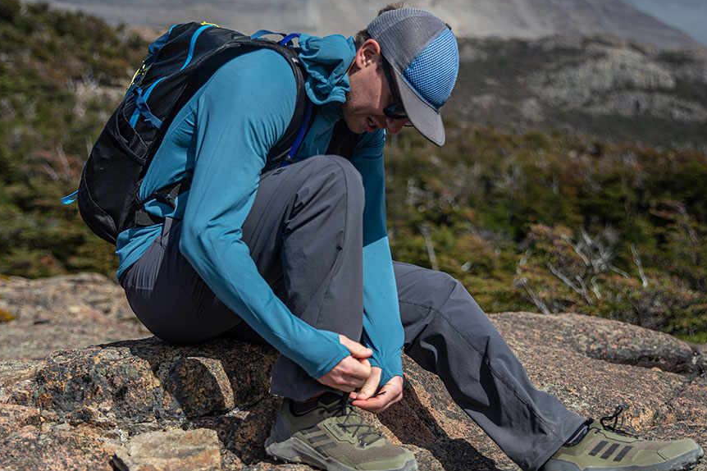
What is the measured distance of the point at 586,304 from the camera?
5.96 meters

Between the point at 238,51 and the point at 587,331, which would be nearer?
the point at 238,51

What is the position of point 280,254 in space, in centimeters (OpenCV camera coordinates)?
(-22, 6, 190)

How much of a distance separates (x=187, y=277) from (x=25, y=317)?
17.9ft

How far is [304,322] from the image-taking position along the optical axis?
1.73 meters

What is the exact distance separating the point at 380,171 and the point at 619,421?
1450 mm

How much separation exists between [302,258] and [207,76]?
64cm

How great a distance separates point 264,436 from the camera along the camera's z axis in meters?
2.13

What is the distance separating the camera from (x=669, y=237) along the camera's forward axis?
10131 millimetres

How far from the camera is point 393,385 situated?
1867 mm

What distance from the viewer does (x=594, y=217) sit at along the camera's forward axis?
1225 centimetres

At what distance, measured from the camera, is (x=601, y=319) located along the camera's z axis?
3789 mm

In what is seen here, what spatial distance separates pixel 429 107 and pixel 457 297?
2.14 ft

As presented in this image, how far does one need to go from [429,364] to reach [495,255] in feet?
22.9

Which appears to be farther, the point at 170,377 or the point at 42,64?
the point at 42,64

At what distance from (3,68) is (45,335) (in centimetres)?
2119

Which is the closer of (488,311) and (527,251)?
(488,311)

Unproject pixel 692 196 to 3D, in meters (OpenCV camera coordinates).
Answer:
(6.80, -0.78, 12.24)

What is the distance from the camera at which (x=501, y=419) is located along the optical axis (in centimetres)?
192

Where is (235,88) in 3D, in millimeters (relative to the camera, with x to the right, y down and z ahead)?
(-320, -401, 1697)

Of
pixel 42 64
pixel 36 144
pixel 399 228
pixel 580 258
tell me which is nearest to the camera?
pixel 580 258

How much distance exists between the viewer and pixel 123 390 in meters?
2.13

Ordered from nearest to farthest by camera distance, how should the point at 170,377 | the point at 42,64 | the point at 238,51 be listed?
1. the point at 238,51
2. the point at 170,377
3. the point at 42,64
